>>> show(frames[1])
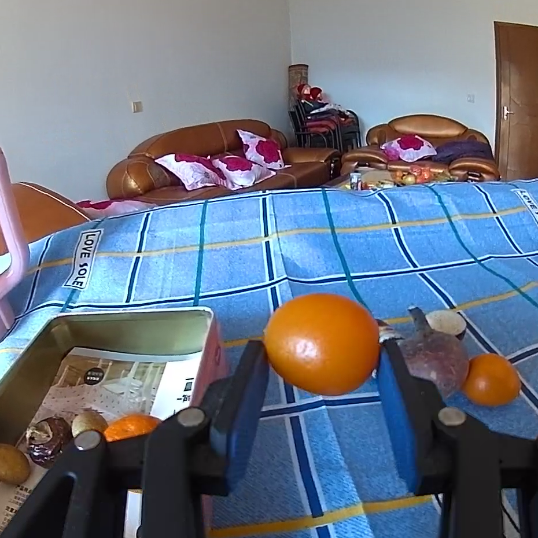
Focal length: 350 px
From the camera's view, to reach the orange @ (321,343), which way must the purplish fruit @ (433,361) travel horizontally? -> Left
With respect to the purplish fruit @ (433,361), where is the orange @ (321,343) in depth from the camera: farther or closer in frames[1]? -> Closer
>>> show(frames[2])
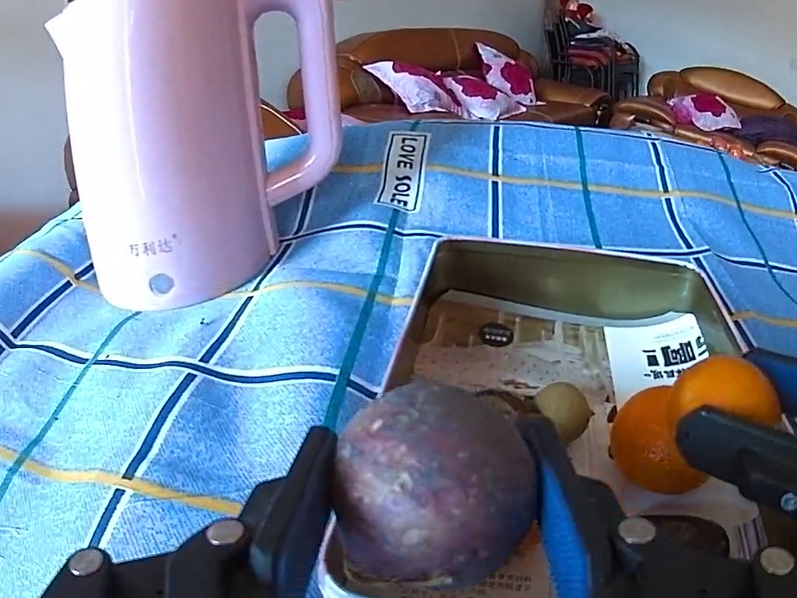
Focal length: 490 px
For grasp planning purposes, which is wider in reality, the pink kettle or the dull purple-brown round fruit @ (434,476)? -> The pink kettle
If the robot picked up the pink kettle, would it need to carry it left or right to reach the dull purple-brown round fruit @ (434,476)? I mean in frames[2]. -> Right
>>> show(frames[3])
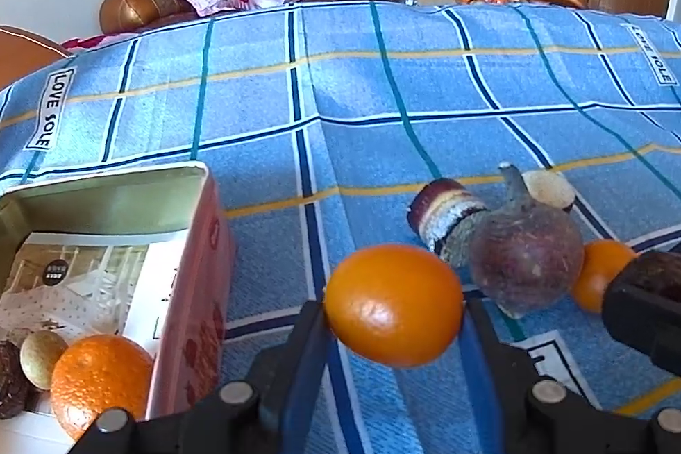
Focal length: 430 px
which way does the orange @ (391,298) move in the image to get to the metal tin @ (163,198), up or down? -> Up
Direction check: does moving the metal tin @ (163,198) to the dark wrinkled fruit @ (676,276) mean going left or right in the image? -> Right
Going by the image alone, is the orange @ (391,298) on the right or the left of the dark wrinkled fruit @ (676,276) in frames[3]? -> Left
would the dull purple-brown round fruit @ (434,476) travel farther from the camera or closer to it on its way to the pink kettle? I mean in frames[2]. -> Farther
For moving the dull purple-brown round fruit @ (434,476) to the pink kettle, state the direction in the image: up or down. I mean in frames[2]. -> Up
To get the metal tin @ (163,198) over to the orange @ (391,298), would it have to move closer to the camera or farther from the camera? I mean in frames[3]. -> Closer
